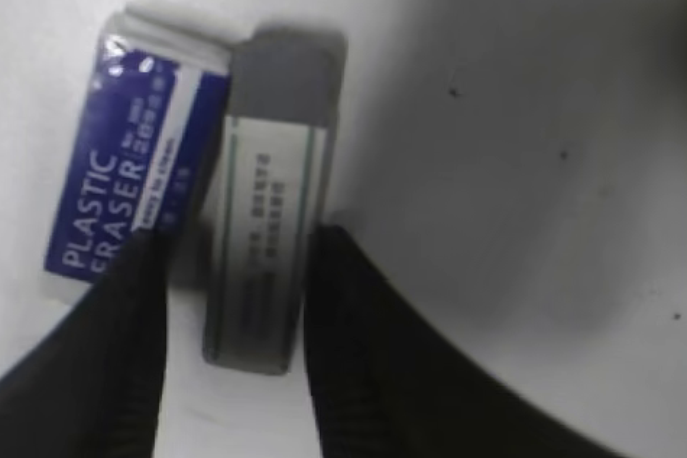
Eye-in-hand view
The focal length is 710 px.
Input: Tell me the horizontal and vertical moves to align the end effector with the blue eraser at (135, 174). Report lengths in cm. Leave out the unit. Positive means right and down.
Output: (-1.6, -2.4)
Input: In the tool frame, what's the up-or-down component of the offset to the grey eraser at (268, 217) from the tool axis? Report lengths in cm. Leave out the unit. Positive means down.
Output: -2.0
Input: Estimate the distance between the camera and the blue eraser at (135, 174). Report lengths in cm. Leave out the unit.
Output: 10.7
